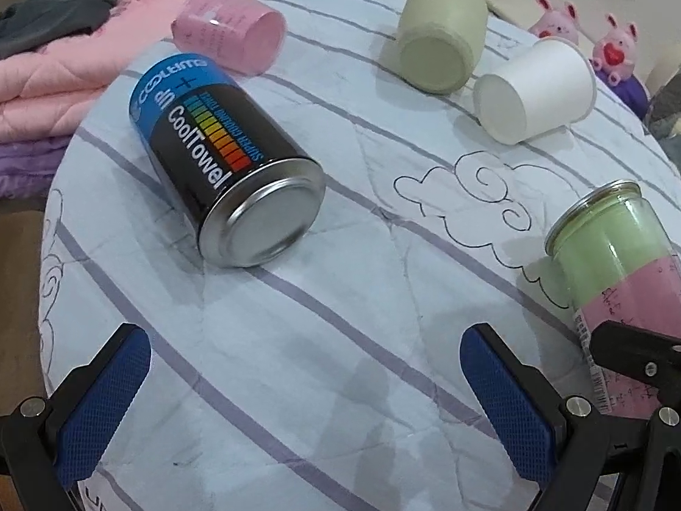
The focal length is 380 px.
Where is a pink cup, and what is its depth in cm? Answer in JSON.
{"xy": [228, 27], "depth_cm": 24.3}
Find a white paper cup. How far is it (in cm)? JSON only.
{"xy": [533, 95], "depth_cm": 20.5}
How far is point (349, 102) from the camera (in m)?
0.259
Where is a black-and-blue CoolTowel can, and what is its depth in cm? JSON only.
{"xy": [225, 165], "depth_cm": 14.2}
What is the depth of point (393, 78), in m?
0.280
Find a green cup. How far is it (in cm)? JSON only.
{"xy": [439, 34], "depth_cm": 23.1}
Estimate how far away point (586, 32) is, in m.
1.001
